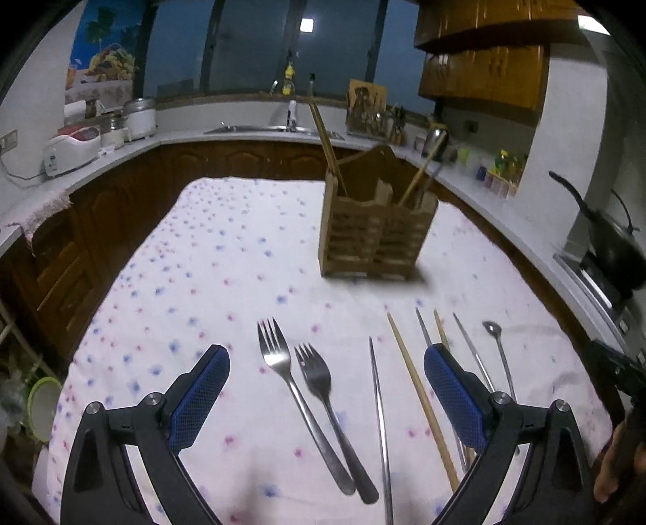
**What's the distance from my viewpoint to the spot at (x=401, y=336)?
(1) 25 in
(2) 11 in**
2

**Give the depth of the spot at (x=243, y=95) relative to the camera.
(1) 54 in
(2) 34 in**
1

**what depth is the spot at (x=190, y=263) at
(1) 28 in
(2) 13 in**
2

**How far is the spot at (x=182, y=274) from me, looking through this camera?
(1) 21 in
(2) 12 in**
2

